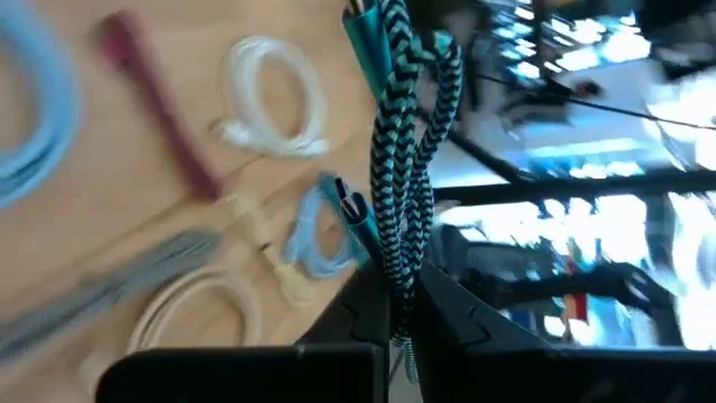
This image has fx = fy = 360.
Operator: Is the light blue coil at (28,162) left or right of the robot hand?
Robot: Left for the light blue coil at (28,162).
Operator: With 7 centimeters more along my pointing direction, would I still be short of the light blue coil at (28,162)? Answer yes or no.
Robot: yes
